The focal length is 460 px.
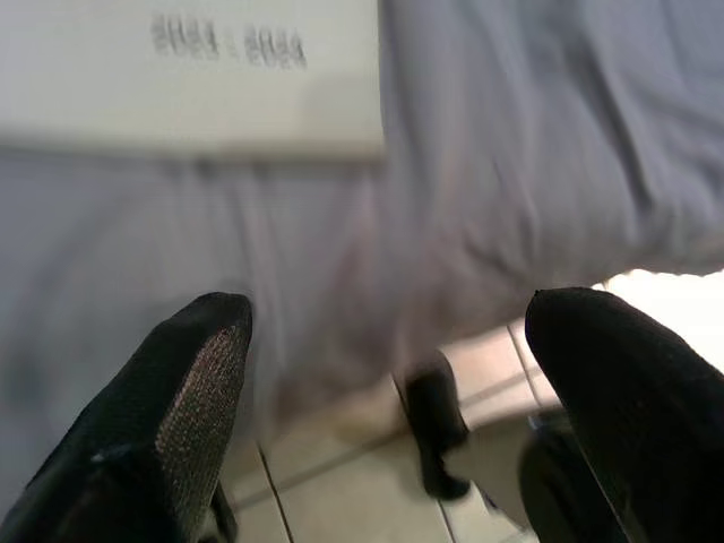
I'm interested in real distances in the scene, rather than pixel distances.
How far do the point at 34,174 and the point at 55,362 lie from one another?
0.04 meters

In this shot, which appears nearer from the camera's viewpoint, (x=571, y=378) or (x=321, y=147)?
(x=571, y=378)

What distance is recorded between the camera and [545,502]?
313 millimetres

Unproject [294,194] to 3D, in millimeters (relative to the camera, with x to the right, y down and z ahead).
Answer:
(-17, -19, 109)

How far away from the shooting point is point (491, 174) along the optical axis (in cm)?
12.6

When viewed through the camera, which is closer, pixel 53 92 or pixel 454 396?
pixel 53 92

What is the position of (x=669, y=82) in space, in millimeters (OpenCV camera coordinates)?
(104, -66, 154)

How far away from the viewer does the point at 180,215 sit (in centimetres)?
10.1

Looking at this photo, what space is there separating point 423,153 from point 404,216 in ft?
0.06

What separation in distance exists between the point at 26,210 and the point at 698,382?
0.12m

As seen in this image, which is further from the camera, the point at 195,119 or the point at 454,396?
the point at 454,396

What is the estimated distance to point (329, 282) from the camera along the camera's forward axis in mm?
113

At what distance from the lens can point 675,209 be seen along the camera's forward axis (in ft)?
0.52

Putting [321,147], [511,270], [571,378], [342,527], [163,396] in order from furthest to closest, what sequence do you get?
[342,527] → [511,270] → [321,147] → [571,378] → [163,396]

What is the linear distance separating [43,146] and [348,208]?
0.07m

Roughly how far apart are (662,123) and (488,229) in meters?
0.08

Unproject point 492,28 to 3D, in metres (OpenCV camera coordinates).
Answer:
(0.037, -0.071, 0.131)

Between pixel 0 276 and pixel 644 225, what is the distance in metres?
0.18

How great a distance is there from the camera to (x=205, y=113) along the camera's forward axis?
0.334 feet

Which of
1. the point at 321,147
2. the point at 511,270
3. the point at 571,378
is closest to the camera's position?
the point at 571,378

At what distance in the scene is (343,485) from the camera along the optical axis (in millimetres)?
622

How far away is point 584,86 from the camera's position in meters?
0.14

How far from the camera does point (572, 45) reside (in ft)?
0.46
